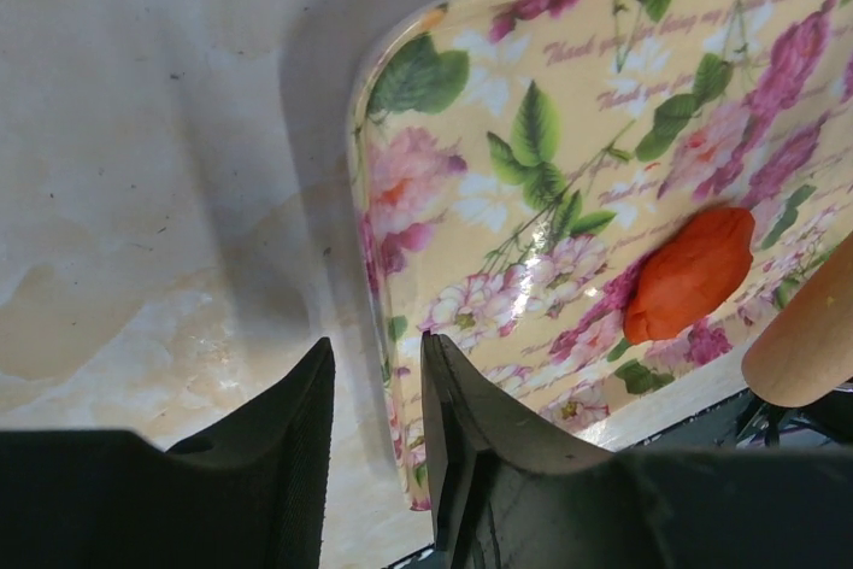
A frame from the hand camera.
Lining my fingers up with the rolling pin at (821, 342) takes a sideways move of 150 millimeters to the right.
Projected onto the approach axis, the distance from the fingertips to the rolling pin at (821, 342) comes to 16 millimeters.
